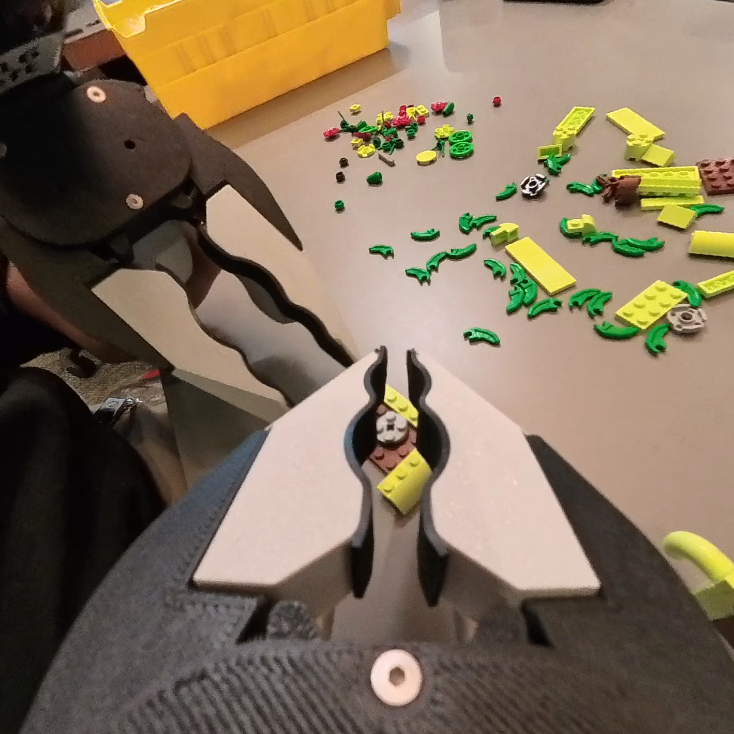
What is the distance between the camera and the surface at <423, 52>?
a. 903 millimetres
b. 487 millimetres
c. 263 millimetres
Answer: b. 487 millimetres
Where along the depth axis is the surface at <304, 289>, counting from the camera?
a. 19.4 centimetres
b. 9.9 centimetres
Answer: a. 19.4 centimetres
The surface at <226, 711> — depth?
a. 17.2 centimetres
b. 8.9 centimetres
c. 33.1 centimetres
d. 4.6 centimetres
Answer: d. 4.6 centimetres
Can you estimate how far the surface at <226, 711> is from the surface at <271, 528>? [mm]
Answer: 28 millimetres
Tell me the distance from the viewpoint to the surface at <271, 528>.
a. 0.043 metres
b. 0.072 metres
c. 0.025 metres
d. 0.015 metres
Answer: b. 0.072 metres
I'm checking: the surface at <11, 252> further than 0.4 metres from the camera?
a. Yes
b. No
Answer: b. No
